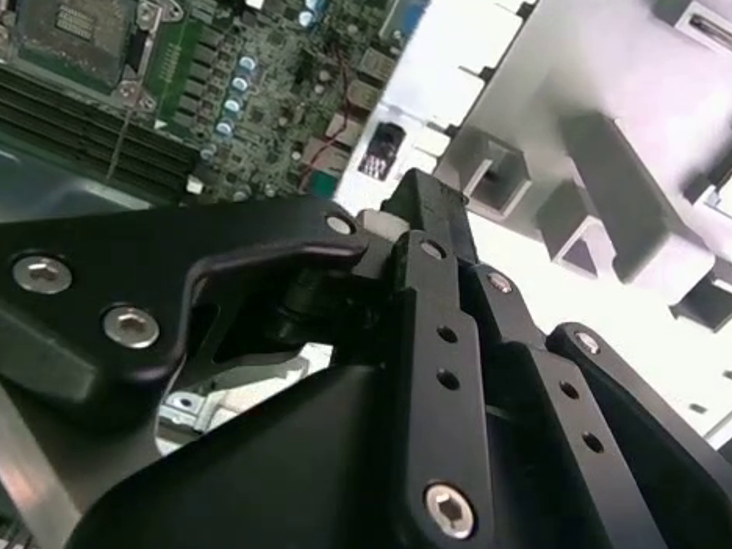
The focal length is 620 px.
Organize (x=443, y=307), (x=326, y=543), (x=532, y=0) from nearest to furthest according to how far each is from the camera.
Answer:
(x=326, y=543)
(x=443, y=307)
(x=532, y=0)

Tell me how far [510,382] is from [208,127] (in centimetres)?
29.9

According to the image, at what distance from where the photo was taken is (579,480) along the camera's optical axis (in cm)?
7.5

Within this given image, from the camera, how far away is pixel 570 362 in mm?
102

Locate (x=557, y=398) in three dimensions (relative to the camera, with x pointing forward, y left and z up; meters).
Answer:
(0.089, -0.028, -0.018)

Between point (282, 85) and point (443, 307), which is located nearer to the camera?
point (443, 307)

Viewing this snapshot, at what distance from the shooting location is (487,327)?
111 mm

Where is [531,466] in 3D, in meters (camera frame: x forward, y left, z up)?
(0.085, -0.023, -0.026)

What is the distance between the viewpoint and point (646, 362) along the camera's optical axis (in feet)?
1.510

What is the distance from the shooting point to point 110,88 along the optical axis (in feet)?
1.129

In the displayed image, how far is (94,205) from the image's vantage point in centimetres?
37.1

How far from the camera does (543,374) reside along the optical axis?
94 millimetres

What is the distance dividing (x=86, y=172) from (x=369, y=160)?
249 millimetres

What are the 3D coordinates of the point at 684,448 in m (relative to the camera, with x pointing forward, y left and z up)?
(0.095, -0.049, -0.027)

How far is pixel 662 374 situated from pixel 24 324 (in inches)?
19.03

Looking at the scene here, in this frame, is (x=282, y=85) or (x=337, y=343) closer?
(x=337, y=343)

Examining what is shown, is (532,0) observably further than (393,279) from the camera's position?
Yes

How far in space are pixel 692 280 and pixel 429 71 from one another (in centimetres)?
14.5

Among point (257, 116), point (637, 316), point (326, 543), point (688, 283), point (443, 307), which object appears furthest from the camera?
point (637, 316)

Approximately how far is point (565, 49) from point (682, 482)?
289mm

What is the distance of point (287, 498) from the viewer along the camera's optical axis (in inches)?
2.60

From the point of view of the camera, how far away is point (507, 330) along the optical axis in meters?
0.109

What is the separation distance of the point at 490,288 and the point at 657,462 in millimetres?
41
